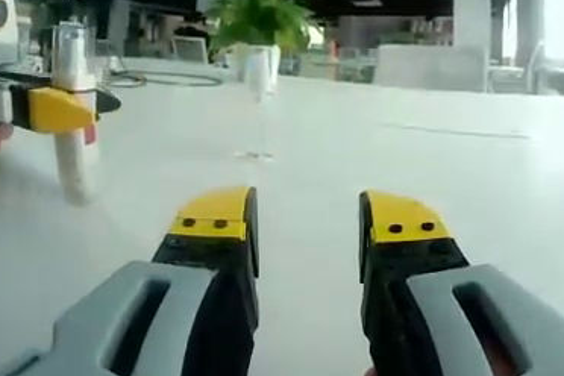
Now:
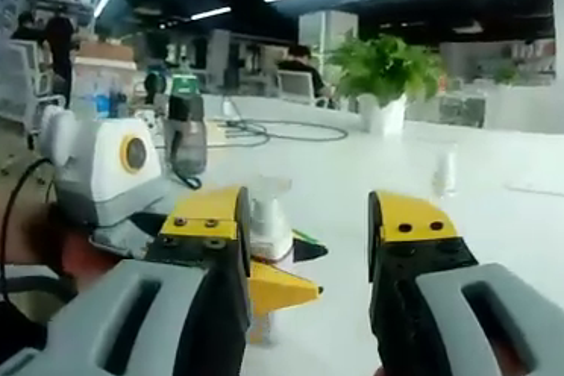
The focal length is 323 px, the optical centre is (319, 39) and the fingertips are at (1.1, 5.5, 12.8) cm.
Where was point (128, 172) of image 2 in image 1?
out of view
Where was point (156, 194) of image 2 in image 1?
[13, 57]
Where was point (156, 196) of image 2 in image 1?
[13, 58]
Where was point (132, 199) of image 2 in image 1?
out of view
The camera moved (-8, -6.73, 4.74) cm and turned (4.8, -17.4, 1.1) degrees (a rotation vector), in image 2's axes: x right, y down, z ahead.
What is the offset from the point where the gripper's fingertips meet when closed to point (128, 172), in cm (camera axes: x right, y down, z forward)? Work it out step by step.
Same point in image 1: out of view, so can't triangulate
Depth by eye ≈ 16.9 cm
Right of the camera ≈ -12.4 cm
Down from the camera ≈ 8.6 cm
Offset = (right, down, depth) − fingertips = (-12.4, 8.6, 16.9) − (1.1, 5.5, 12.8) = (-13.5, 3.1, 4.1) cm
Would the fingertips close on that exact spot? no
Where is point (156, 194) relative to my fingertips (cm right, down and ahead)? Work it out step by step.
Same point in image 1: (13, 57)
Lens distortion: too large to triangulate
Depth by eye ≈ 19.8 cm
Right of the camera ≈ -12.1 cm
Down from the camera ≈ 11.6 cm
Offset = (right, down, depth) − fingertips = (-12.1, 11.6, 19.8) − (1.1, 5.5, 12.8) = (-13.2, 6.1, 7.0) cm
Would the fingertips close on that exact spot? no
